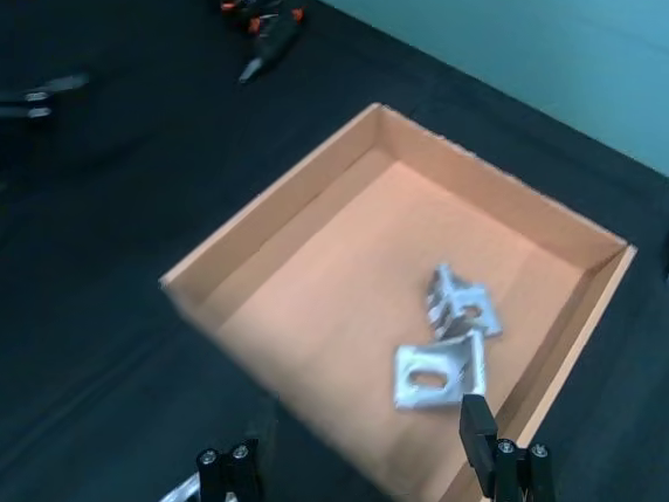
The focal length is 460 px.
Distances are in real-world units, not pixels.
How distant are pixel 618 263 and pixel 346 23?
0.341 meters

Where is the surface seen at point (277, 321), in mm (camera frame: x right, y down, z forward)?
(-35, 44, 286)

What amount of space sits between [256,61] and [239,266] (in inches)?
8.13

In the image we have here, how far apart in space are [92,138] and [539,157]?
0.362m

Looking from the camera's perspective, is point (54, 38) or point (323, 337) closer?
point (323, 337)

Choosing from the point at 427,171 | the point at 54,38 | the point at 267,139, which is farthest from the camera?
the point at 54,38

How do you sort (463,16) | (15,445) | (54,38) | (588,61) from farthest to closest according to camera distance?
(463,16), (588,61), (54,38), (15,445)

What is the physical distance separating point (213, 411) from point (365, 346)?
0.095 meters

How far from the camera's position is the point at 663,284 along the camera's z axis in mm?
316

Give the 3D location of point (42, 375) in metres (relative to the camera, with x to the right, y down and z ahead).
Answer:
(-0.170, 0.072, 0.265)

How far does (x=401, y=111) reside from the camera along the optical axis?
399mm

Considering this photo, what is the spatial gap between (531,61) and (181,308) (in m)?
0.627

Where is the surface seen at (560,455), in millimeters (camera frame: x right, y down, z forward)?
(126, 114, 253)

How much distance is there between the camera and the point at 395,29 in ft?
2.624

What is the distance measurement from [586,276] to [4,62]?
516 millimetres

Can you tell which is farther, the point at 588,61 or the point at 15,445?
the point at 588,61

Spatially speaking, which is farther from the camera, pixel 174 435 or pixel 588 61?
pixel 588 61

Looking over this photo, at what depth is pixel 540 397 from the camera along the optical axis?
23.2 centimetres

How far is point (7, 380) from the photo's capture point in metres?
0.262

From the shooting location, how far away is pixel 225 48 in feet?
1.432

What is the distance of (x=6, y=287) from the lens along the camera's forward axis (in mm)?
293

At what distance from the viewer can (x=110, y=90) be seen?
1.308ft

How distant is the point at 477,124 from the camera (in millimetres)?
394
